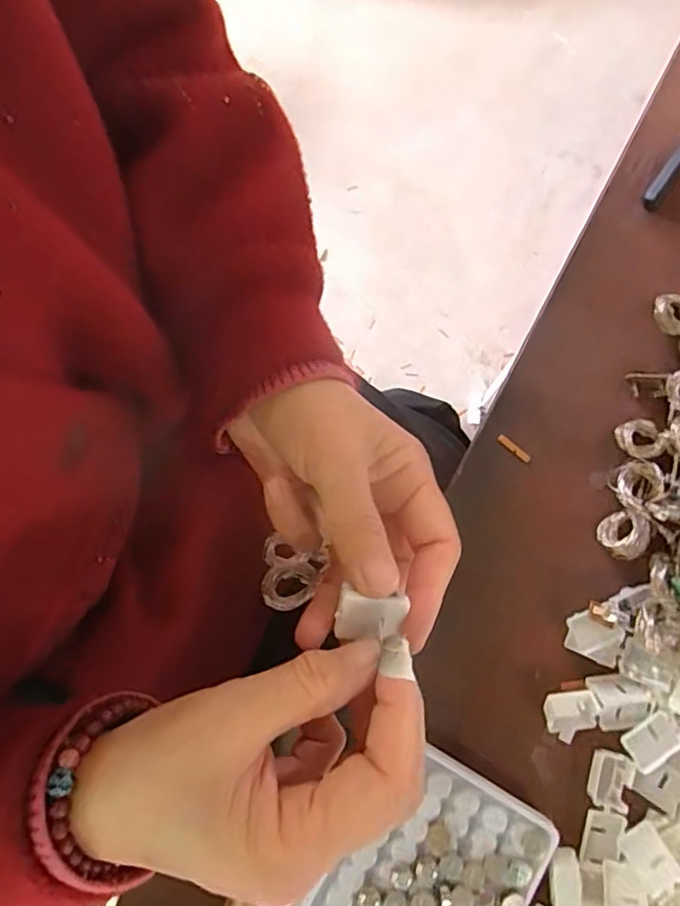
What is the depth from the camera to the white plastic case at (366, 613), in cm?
22.8
